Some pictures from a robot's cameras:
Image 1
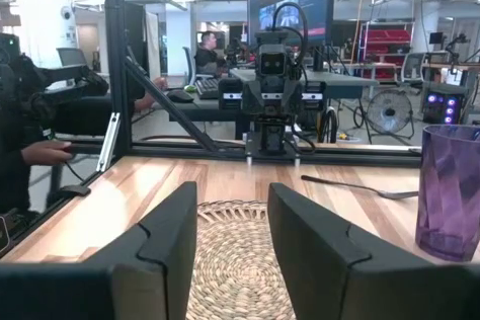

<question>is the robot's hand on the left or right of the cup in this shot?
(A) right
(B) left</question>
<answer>(B)</answer>
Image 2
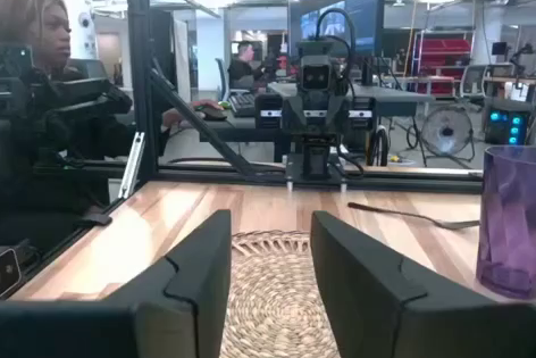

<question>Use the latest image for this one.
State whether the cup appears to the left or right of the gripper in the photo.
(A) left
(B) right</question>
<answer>(B)</answer>
